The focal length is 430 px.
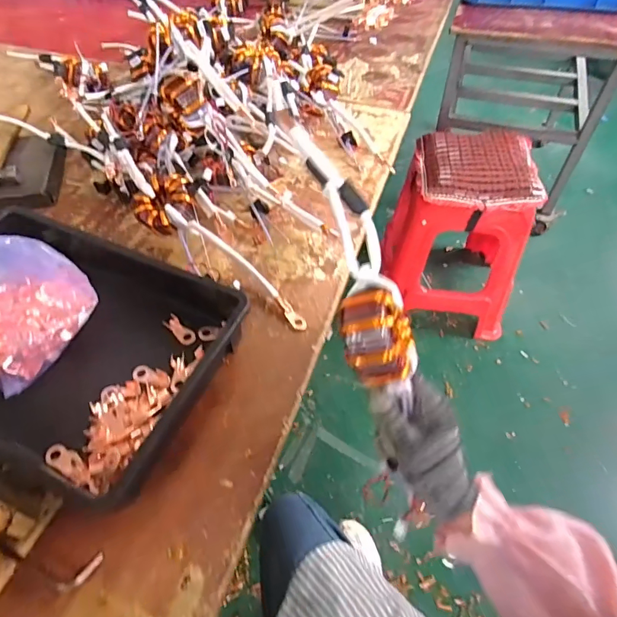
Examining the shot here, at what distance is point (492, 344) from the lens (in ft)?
4.145

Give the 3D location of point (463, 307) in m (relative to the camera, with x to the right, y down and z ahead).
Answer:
(0.435, -0.005, 1.230)

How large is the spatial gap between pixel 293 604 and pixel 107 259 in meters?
0.474

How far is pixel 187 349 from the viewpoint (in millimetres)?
485

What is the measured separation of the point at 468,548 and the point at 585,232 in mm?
1490

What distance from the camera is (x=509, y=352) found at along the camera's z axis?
125.3 centimetres

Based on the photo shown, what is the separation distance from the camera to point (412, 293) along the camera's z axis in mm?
1211

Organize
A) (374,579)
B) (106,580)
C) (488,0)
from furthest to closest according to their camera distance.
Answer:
(488,0)
(374,579)
(106,580)

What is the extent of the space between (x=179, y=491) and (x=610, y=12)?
1.586 metres

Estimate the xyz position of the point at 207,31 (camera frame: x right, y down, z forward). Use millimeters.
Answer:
(-162, -442, 673)

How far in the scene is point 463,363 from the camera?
4.092 feet

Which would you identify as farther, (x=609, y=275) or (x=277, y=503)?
(x=609, y=275)

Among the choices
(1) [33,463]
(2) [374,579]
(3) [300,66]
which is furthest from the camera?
(3) [300,66]

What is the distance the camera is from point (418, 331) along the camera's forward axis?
51.39 inches

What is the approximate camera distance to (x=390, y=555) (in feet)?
3.168

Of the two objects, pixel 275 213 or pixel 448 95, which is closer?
pixel 275 213

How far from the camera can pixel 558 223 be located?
1480 mm

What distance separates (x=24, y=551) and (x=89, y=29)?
3.804 feet

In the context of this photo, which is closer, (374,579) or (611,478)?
(374,579)

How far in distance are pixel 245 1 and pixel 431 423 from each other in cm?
114.2

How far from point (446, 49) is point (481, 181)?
84.2cm

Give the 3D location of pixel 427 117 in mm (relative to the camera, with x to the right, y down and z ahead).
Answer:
(451, -729, 1635)

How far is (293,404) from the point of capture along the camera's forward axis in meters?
0.465
